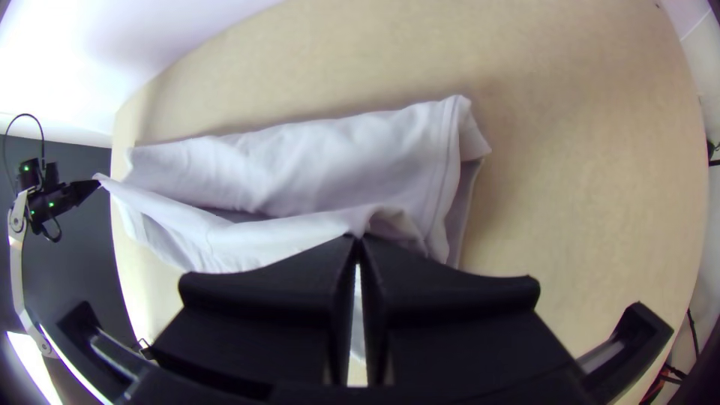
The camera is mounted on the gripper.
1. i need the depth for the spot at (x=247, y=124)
About 9.9 inches
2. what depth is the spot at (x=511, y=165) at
About 6.3 inches
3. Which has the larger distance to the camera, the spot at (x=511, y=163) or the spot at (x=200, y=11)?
The spot at (x=200, y=11)
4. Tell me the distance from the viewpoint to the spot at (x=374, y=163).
About 6.9 inches
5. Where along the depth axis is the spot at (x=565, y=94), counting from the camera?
About 5.6 inches
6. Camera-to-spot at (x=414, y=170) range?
About 6.5 inches
